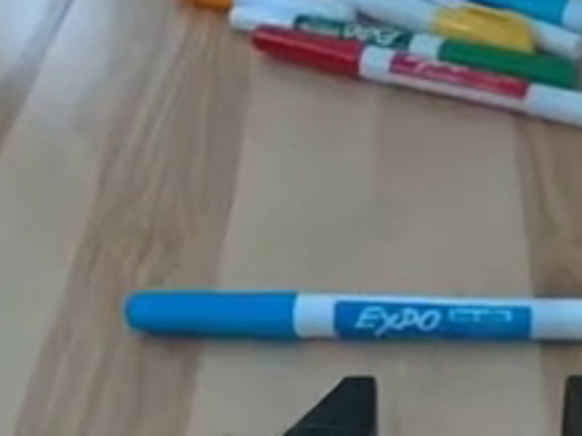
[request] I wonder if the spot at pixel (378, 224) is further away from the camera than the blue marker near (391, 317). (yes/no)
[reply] yes
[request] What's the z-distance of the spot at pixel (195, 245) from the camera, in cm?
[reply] approximately 25.9 cm
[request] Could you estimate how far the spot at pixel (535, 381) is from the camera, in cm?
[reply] approximately 19.9 cm
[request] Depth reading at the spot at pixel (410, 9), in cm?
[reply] approximately 30.6 cm
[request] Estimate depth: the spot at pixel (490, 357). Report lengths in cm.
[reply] approximately 20.7 cm
